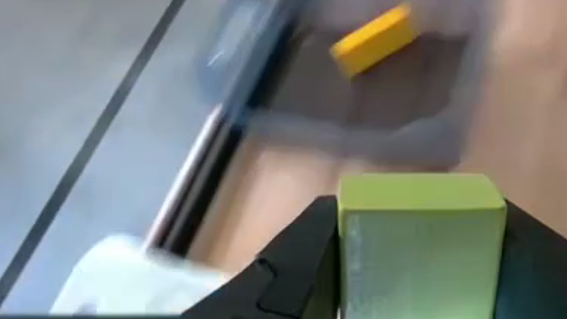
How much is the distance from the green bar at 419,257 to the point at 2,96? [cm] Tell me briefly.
I get 282.6 cm.
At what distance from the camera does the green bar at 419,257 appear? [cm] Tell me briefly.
The camera is 8.4 cm from the green bar at 419,257.
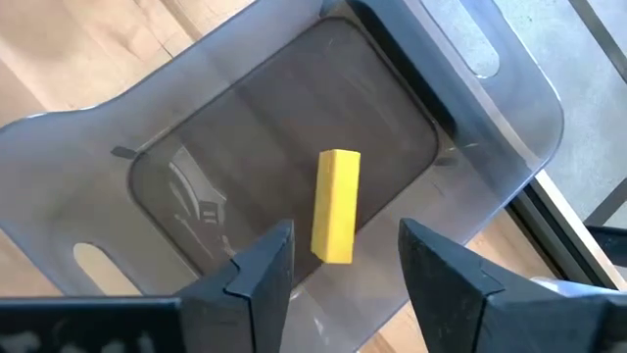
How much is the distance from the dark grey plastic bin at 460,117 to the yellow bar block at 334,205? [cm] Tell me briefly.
I get 10.0 cm.
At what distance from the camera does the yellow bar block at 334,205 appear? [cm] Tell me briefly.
The camera is 17.1 cm from the yellow bar block at 334,205.
